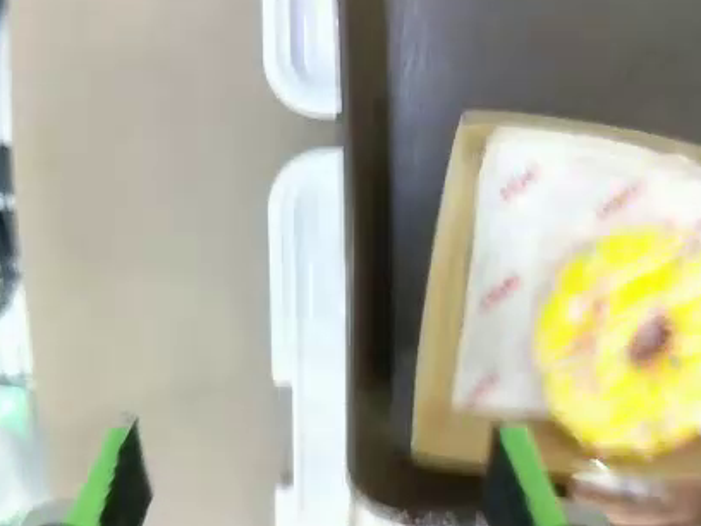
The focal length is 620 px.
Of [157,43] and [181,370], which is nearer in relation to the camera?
[157,43]

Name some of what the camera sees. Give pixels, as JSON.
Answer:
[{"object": "yellow donut", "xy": [641, 339]}]

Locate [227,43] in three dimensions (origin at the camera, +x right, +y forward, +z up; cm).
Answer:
(-9.2, 45.2, 16.9)

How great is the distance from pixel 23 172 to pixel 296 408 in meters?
0.311

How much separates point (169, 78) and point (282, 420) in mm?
293

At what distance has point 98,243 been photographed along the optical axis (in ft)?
1.619

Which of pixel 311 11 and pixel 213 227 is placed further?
pixel 213 227

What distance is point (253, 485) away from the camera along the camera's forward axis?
0.522 m

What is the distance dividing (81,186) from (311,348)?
234 mm

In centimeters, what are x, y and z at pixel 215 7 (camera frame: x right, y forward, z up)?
(-10.1, 44.6, 19.8)

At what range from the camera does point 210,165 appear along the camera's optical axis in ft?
1.547

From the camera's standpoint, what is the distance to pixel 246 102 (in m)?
0.459

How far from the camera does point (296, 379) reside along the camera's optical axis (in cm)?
47.8

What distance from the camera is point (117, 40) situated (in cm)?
45.8

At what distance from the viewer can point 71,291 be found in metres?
0.504

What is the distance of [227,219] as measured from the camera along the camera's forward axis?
1.570 ft
